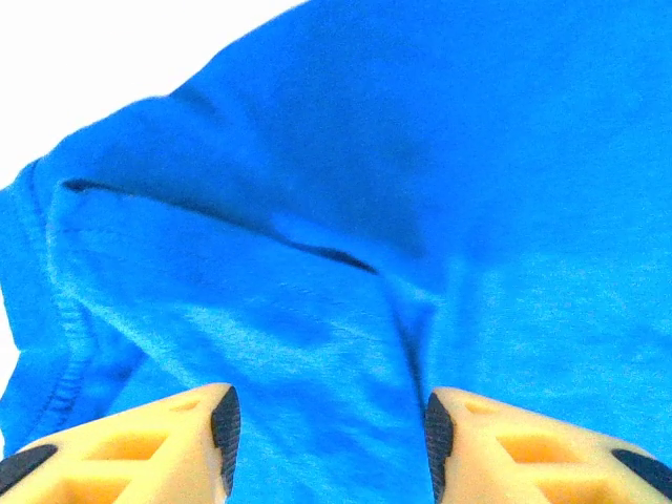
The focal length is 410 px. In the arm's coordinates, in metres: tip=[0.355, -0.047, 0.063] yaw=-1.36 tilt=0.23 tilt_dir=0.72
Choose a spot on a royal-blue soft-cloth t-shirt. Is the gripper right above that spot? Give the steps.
Royal-blue soft-cloth t-shirt: pixel (347, 210)
Where the gripper would land: (347, 329)
Gap right in the picture ≈ -0.001 m
Gap up in the picture ≈ 0.038 m
Picture right, in the arm's axes = (cos(yaw), sin(yaw)) = (cos(-1.36), sin(-1.36)) = (0.209, -0.978)
Picture up, in the arm's axes = (-sin(yaw), cos(yaw)) = (0.978, 0.209)
Move = gap right × picture right + gap up × picture up = -0.001 × (0.209, -0.978) + 0.038 × (0.978, 0.209) = (0.037, 0.009) m
Target = tip + move = (0.355, -0.047) + (0.037, 0.009) = (0.392, -0.038) m
Distance to move = √(0.037² + 0.009²) = 0.038 m
Lined up (within 0.02 m)? 0.038 ≥ 0.02, so no
